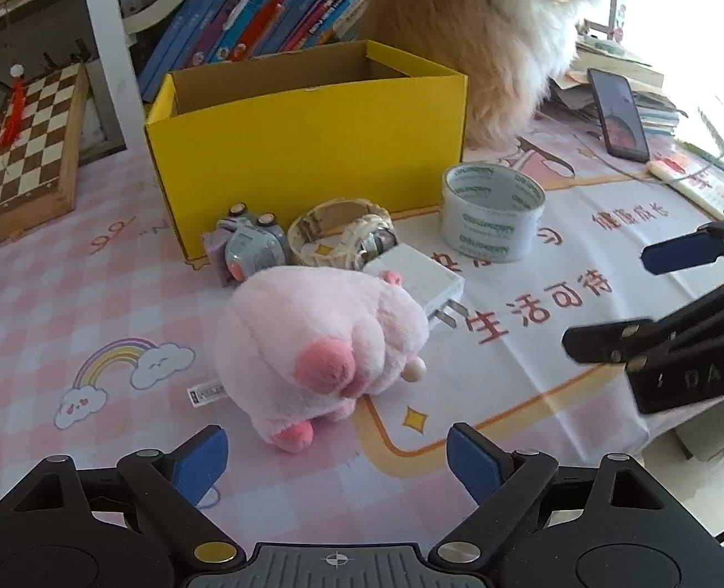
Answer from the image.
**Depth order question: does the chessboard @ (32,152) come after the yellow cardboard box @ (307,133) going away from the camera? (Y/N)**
Y

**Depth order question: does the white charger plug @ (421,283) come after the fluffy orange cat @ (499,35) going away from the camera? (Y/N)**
N

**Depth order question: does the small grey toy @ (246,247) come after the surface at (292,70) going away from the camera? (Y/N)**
N

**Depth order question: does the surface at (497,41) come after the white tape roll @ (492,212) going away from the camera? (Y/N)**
Y

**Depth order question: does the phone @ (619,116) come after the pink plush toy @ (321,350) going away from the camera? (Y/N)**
Y

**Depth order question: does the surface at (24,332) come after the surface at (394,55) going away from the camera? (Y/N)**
N

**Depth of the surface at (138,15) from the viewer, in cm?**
43.5 cm

